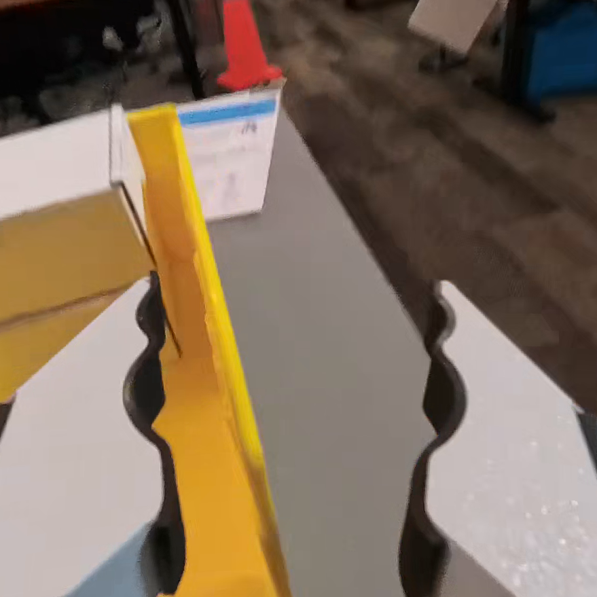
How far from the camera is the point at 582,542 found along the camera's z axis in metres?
0.067

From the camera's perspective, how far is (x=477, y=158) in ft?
6.623

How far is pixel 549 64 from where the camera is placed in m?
2.235

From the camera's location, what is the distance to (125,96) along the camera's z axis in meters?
3.314

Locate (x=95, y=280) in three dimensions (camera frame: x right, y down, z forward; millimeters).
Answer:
(-100, -8, 268)

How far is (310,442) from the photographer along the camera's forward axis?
252mm

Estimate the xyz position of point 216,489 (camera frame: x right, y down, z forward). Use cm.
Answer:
(-3.6, 8.5, 23.7)

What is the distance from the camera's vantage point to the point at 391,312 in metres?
0.316

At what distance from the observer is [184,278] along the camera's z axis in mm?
352

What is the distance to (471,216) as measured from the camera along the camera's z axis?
1.719 m

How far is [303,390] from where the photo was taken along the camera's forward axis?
27.8 centimetres
